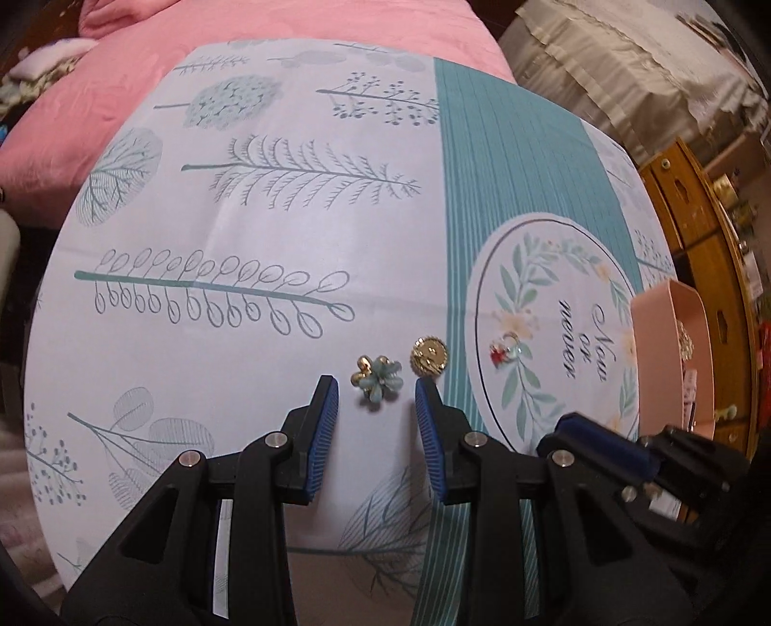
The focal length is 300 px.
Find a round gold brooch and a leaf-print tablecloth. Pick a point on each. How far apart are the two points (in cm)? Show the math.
Round gold brooch: pixel (429, 355), depth ≈ 14.3 cm
Leaf-print tablecloth: pixel (270, 231), depth ≈ 15.2 cm
Difference in the image plane ≈ 10.7 cm
Depth difference = 15.2 - 14.3 = 0.9 cm
Straight-line distance = √(difference in the image plane² + depth difference²) = √(10.7² + 0.9²) = 10.7 cm
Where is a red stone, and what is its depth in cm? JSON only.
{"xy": [506, 348], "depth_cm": 15.7}
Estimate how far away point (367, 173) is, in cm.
17.7
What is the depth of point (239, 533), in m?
0.04
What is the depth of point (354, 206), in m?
0.17
